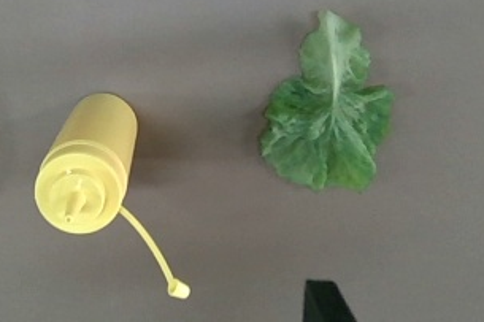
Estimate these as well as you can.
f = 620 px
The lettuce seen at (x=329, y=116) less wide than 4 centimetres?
no

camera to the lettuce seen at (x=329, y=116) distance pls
about 560 millimetres

